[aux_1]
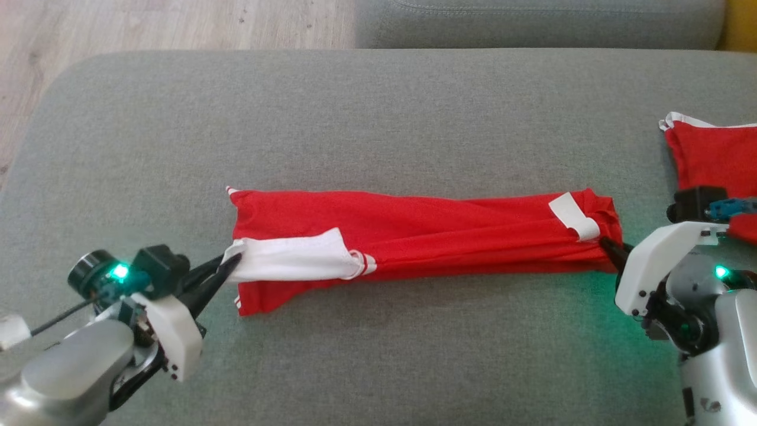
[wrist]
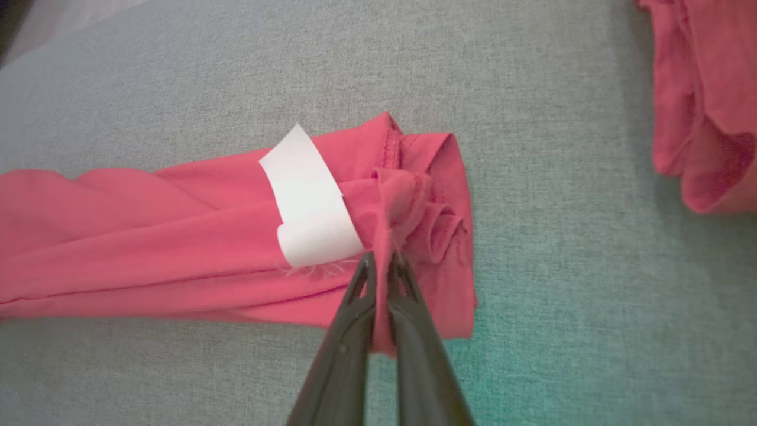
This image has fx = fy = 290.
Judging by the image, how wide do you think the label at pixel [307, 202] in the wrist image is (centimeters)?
About 2.6cm across.

